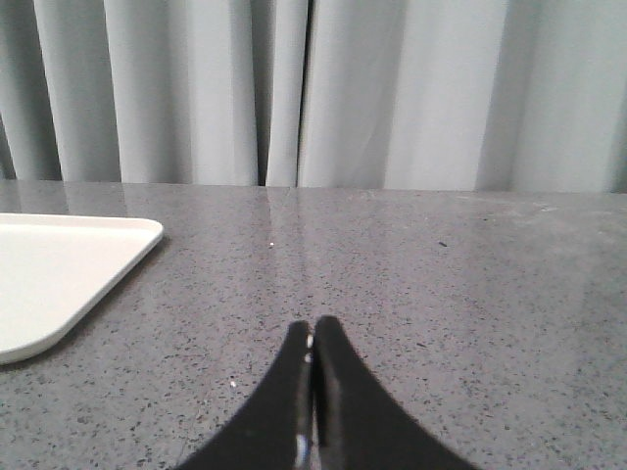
point (x=287, y=276) distance from lens	39.3 cm
deeper object, point (x=268, y=432) vs point (x=378, y=325)	point (x=378, y=325)
real distance point (x=287, y=276) to point (x=554, y=453)	22.3 cm
camera proximity point (x=579, y=89) vs point (x=554, y=453)	point (x=554, y=453)
estimated depth of point (x=160, y=176)	67.6 cm
depth at point (x=382, y=68)	62.8 cm
point (x=160, y=176) to point (x=268, y=432) straight line	64.7 cm
